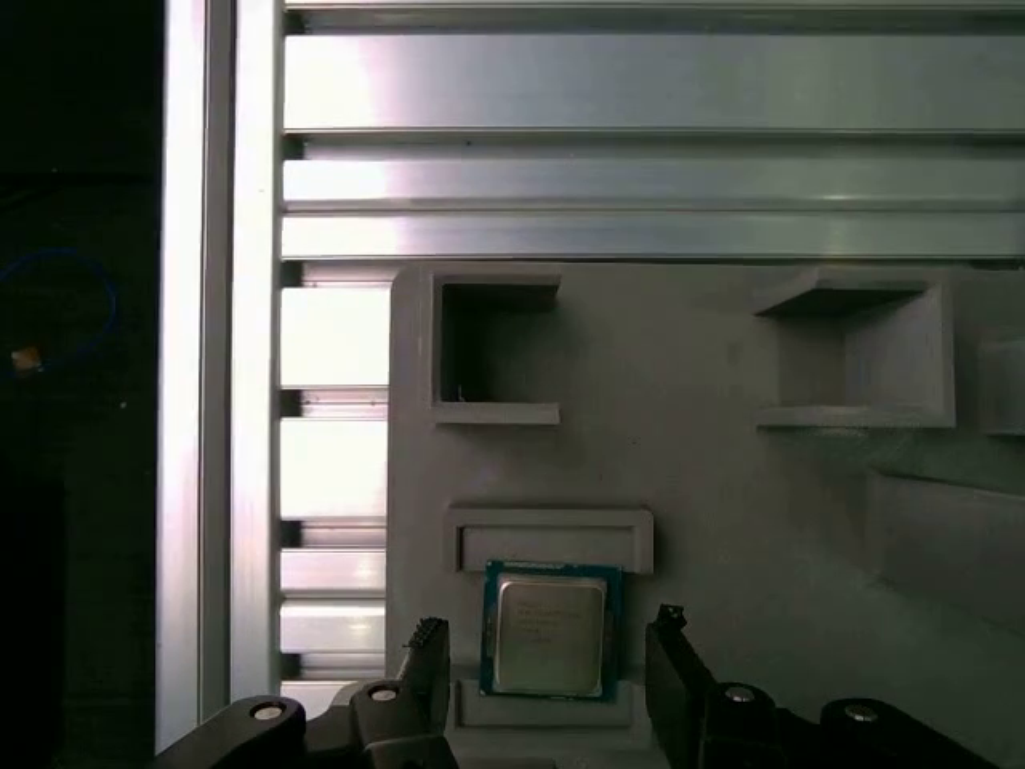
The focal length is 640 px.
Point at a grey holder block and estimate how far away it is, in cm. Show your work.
Position in the image: (867, 335)
Edges: (779, 347), (952, 347)
Size in the image = 952 − 779 = 173 px
Actual size ≈ 4.6 cm
Depth = focal length × actual size / size in the image = 640 × 4.6 / 173 = 17.0 cm
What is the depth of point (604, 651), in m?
0.17
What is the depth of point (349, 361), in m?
0.20
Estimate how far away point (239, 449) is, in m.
0.20
